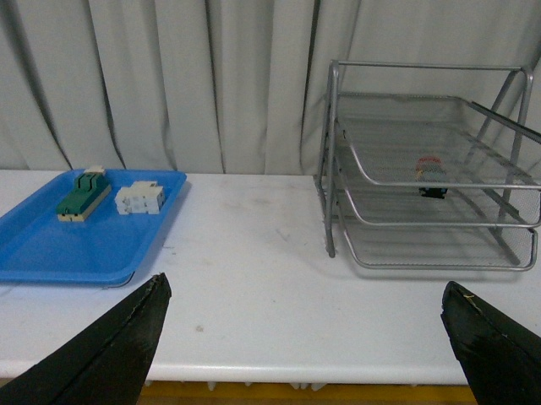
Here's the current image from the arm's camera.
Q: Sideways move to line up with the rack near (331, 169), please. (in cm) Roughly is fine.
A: right by 8
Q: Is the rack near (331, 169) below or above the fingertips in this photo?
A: above
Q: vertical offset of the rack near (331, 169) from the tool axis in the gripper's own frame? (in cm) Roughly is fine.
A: down by 14
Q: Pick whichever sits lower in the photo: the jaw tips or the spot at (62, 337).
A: the spot at (62, 337)
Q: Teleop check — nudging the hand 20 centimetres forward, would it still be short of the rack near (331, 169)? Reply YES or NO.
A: YES
